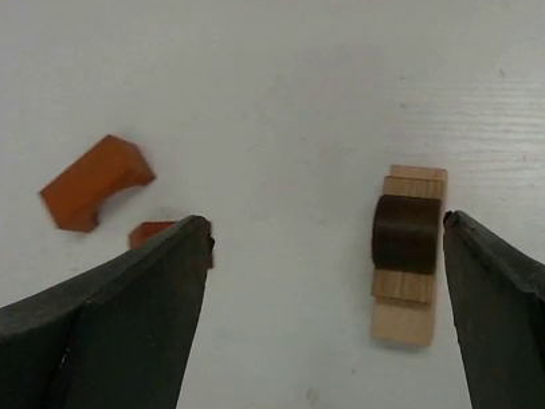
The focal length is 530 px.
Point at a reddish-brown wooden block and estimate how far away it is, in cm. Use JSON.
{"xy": [113, 166], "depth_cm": 31.8}
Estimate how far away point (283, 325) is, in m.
0.304
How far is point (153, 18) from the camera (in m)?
0.373
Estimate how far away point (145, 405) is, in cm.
10.2
